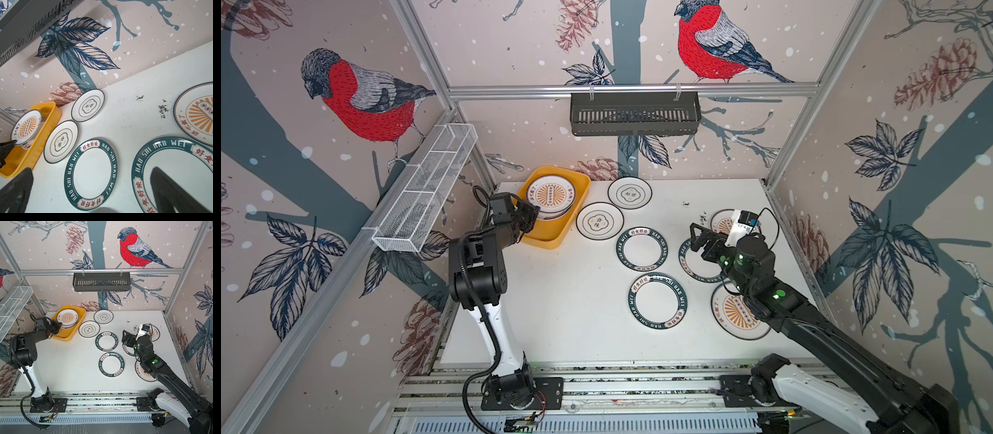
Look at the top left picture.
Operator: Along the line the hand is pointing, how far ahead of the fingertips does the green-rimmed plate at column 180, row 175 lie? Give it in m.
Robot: about 0.099 metres
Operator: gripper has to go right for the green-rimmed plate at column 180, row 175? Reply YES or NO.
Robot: YES
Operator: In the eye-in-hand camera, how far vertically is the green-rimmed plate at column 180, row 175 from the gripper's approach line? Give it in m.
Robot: down 0.151 metres
